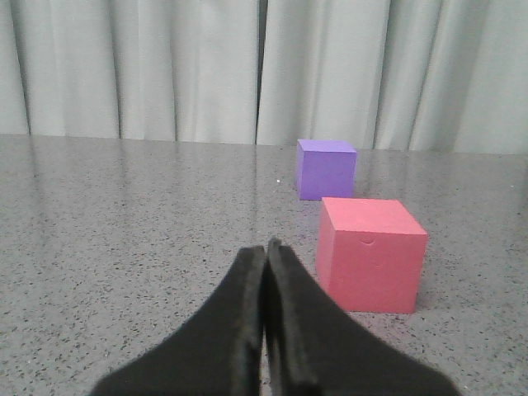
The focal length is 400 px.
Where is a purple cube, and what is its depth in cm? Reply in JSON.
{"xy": [325, 161], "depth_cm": 45.9}
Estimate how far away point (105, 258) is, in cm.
33.1
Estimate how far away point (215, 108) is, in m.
0.719
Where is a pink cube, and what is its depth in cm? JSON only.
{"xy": [371, 247], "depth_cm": 26.1}
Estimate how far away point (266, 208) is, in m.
0.446
